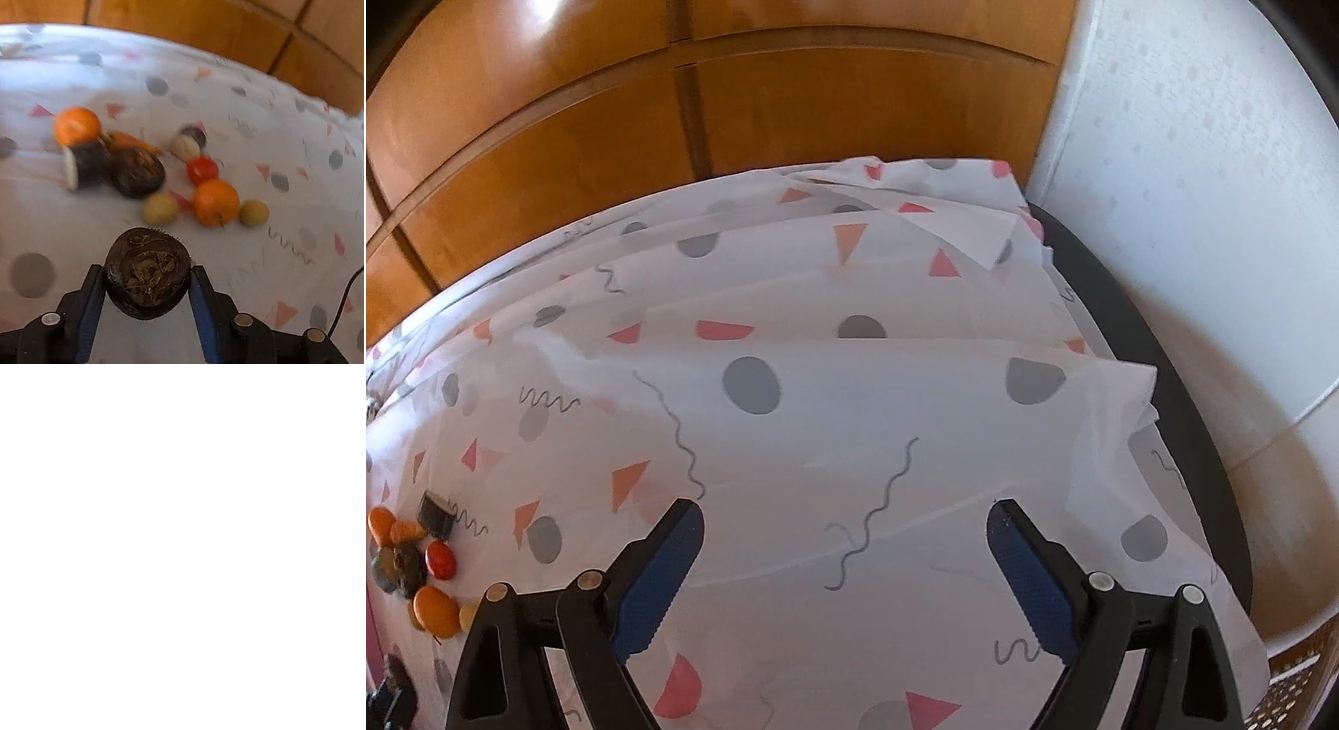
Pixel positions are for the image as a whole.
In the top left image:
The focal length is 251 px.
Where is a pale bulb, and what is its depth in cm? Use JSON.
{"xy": [187, 144], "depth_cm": 23.3}
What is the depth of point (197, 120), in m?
0.300
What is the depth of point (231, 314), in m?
0.078
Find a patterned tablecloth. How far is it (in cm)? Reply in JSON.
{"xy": [229, 110], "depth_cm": 33.6}
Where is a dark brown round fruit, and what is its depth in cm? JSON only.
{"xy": [148, 275], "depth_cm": 10.9}
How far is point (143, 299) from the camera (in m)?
0.103
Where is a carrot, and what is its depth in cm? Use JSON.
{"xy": [130, 141], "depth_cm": 21.3}
